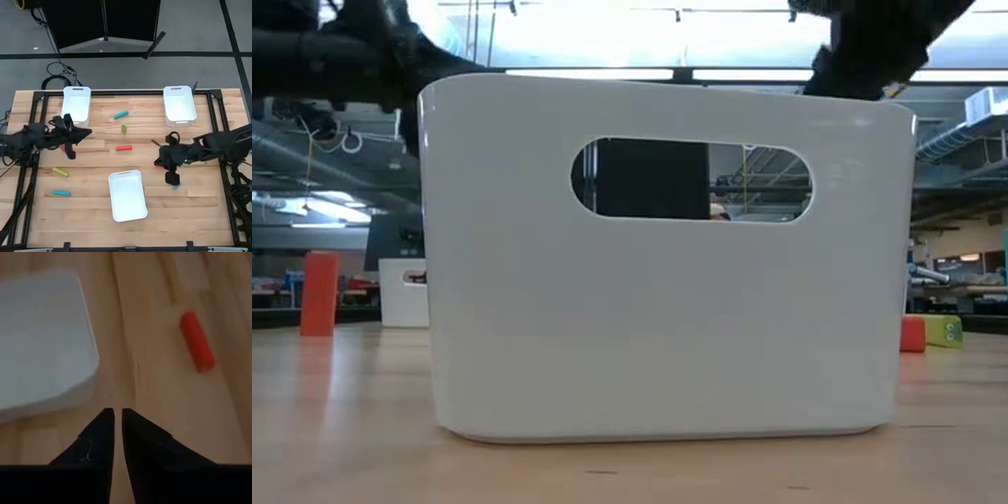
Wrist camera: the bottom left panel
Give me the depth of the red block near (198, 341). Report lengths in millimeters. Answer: 271 millimeters
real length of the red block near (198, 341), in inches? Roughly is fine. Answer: 3 inches
